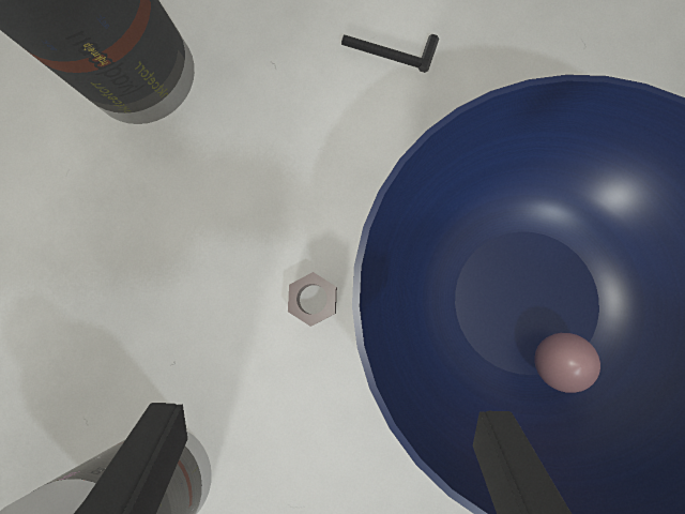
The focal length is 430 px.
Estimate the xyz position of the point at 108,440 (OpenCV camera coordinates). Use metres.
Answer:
(-0.131, 0.103, 0.239)

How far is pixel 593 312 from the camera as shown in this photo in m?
0.236

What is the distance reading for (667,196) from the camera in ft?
0.697

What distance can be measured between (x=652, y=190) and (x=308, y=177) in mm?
181

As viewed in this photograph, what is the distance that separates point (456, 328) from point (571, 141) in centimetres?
11.2

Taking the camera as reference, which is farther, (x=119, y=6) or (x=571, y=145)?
(x=571, y=145)

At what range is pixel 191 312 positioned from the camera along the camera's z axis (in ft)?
0.808

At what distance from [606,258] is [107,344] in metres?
0.286

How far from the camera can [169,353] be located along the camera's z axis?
0.244 metres

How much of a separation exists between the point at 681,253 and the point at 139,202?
29.7cm

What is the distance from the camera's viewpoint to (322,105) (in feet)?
0.852

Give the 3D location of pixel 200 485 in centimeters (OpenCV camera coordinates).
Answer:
(-7.3, 11.7, 21.8)

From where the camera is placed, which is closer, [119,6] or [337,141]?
[119,6]

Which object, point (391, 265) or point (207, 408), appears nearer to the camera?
point (391, 265)

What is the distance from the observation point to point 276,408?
238mm

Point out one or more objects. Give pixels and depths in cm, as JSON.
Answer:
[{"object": "hex key", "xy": [394, 54], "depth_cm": 25.6}, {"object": "bowl", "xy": [523, 267], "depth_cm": 24.0}, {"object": "nut", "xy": [297, 296], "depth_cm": 23.2}, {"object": "ball", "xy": [567, 362], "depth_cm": 20.3}]

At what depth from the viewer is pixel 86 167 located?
25.9cm

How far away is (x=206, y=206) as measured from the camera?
0.833 feet
